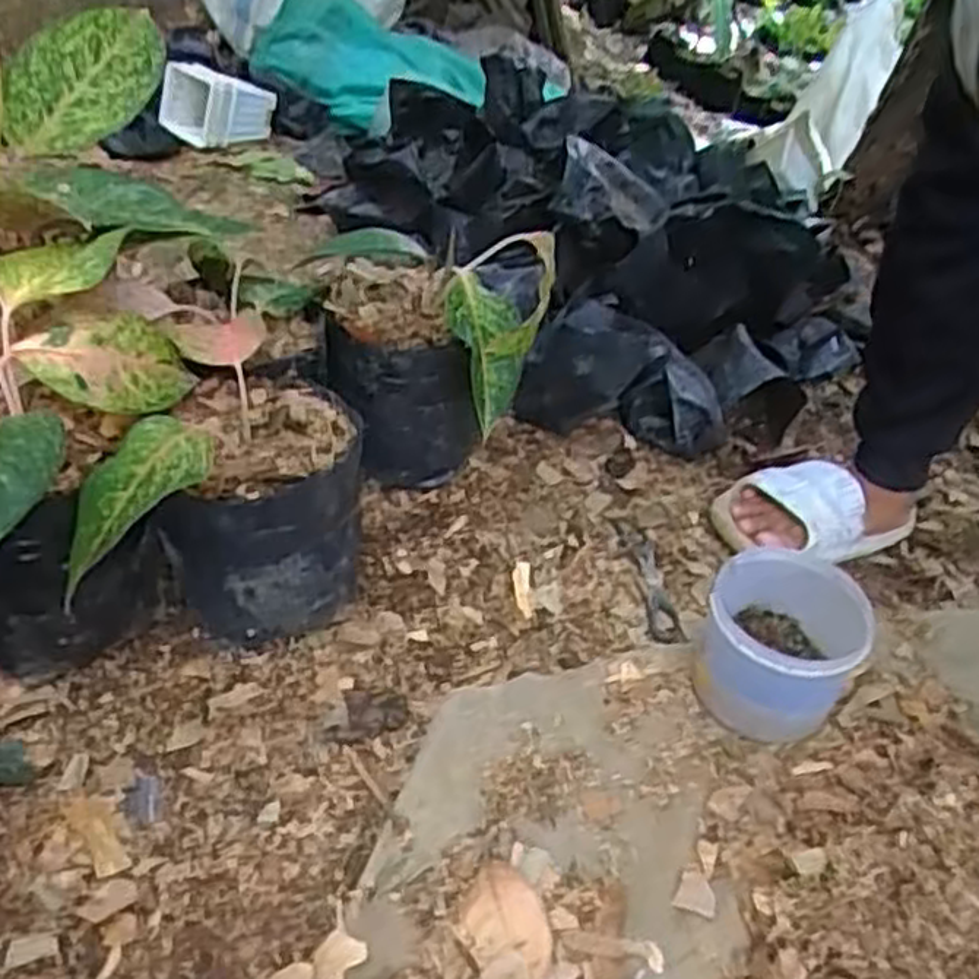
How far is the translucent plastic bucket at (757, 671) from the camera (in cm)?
80.6
